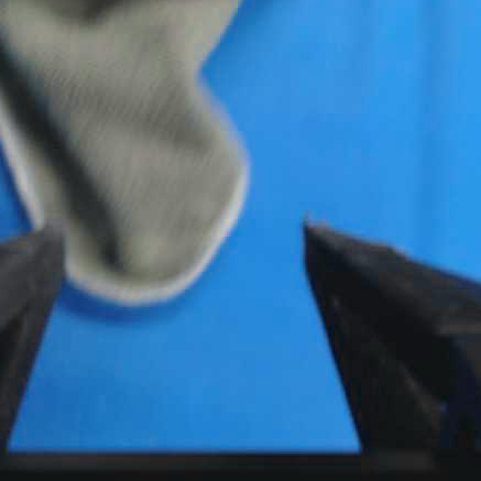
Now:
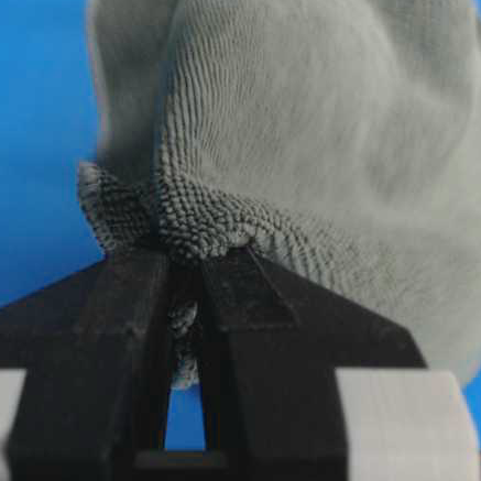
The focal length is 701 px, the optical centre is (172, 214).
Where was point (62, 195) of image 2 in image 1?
out of view
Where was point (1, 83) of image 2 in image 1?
out of view
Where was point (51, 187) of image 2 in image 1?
out of view
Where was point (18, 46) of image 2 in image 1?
out of view
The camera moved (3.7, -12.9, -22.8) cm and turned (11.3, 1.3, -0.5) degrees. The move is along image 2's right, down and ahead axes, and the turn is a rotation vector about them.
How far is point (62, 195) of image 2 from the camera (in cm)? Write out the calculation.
Match in image 1: out of view, so can't triangulate
Depth: about 52.8 cm
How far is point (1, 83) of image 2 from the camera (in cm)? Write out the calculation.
Match in image 1: out of view, so can't triangulate
Depth: about 56.3 cm
